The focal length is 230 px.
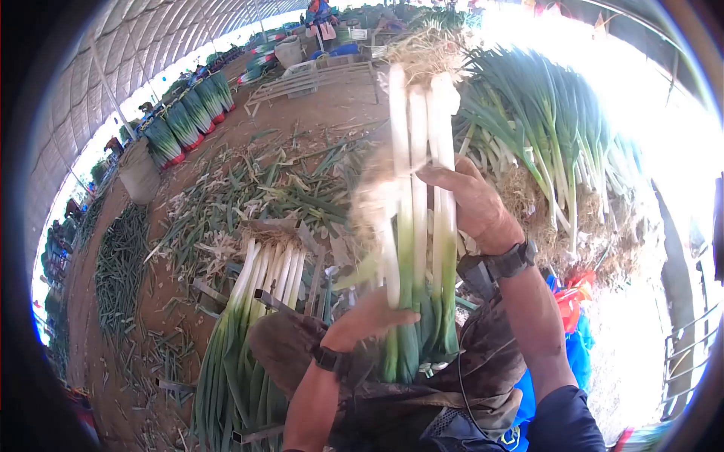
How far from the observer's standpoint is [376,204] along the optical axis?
23.3cm

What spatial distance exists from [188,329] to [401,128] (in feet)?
4.55

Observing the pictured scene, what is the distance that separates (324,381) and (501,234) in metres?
0.34

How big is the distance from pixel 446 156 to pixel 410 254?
0.483ft

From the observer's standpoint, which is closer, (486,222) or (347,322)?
(486,222)

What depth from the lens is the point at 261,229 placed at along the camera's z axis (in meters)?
0.78

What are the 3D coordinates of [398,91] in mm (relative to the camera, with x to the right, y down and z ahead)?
(24, -162, 235)

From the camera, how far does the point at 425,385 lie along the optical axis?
1.370 feet

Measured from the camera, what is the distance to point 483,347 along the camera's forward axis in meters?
0.40

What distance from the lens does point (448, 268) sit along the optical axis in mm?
330

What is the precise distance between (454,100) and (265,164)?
1.57m

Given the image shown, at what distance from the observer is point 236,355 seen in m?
0.54

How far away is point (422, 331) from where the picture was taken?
409mm

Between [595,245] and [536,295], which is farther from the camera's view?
[595,245]

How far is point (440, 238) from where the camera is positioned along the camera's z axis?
1.015 ft

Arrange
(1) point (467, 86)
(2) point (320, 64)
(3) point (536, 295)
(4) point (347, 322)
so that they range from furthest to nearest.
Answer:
(2) point (320, 64) → (1) point (467, 86) → (4) point (347, 322) → (3) point (536, 295)

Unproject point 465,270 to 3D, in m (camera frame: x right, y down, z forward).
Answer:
(0.111, 0.051, 0.278)

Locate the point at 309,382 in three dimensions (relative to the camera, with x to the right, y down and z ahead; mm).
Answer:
(-110, 243, 300)

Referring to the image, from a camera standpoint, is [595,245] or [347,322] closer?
[347,322]

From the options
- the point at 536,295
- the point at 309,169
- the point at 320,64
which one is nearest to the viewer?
the point at 536,295

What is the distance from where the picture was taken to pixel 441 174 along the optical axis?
0.806ft

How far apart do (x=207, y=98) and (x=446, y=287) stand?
3170 millimetres

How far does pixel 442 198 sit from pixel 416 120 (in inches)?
4.00
